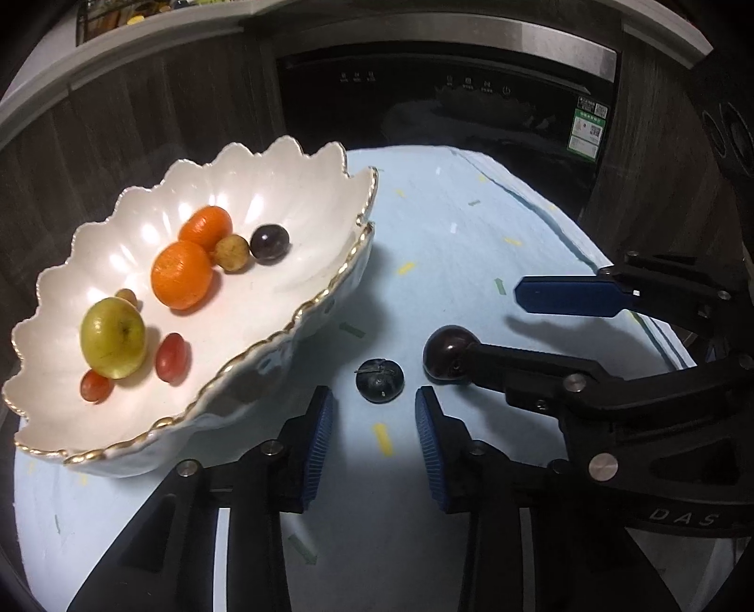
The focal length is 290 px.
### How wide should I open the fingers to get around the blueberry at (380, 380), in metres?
0.022 m

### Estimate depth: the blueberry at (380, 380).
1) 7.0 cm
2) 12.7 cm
2)

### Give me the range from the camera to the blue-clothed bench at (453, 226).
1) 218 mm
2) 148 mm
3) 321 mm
1)

